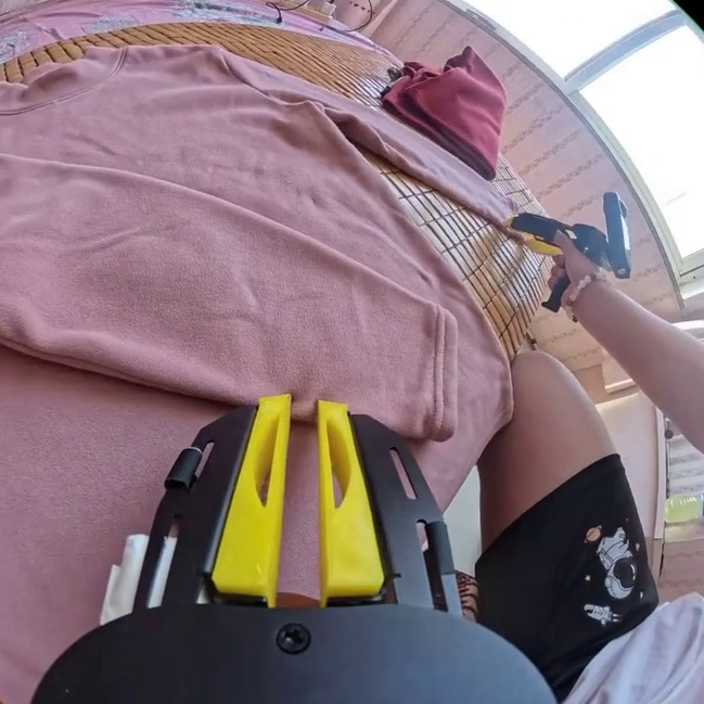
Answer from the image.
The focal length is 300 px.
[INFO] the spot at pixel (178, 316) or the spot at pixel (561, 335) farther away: the spot at pixel (561, 335)
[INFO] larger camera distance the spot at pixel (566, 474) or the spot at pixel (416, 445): the spot at pixel (566, 474)
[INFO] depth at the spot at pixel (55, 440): 9 centimetres
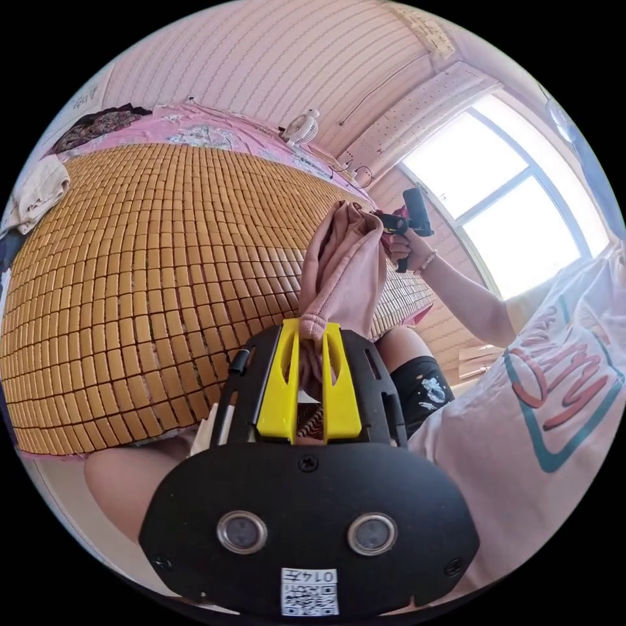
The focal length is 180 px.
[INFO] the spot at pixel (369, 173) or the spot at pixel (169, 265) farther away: the spot at pixel (369, 173)
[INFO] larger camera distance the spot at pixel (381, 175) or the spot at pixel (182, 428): the spot at pixel (381, 175)
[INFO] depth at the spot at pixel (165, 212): 27 centimetres
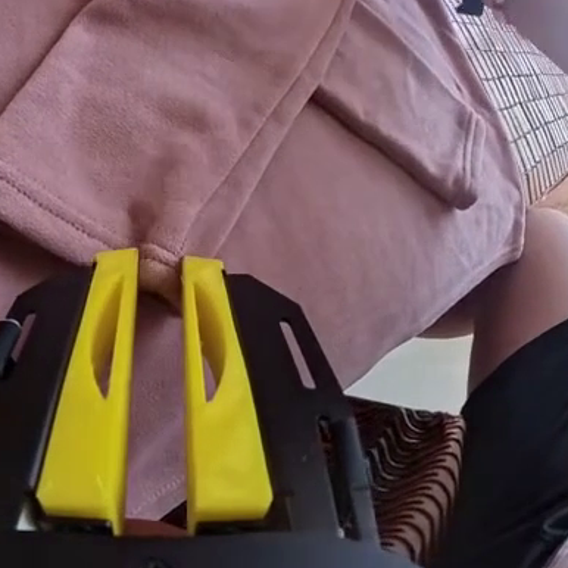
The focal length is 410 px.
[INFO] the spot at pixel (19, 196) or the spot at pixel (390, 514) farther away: the spot at pixel (390, 514)
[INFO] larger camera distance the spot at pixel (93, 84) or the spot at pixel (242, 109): the spot at pixel (242, 109)
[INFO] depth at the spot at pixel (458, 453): 35 centimetres
